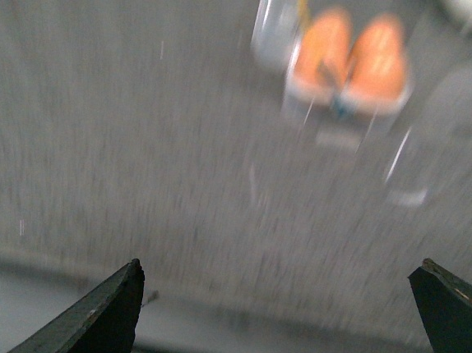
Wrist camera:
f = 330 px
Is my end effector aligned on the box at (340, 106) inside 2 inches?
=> no
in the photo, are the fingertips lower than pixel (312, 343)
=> no
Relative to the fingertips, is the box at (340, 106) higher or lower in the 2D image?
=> higher
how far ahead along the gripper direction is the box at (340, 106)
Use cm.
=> 17.9 centimetres
